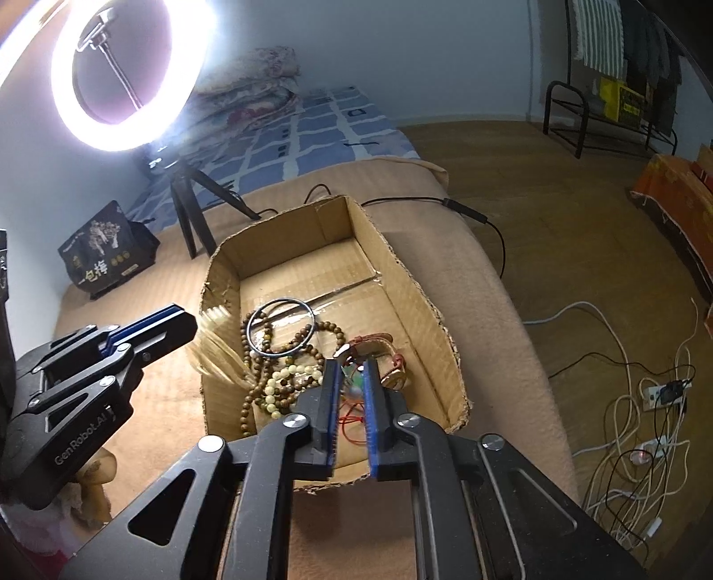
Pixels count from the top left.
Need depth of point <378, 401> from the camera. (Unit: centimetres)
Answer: 8.9
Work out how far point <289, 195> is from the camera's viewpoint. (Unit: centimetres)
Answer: 43.1
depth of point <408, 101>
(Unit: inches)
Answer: 48.4
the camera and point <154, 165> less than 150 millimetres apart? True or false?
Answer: false
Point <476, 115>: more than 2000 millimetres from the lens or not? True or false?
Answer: false
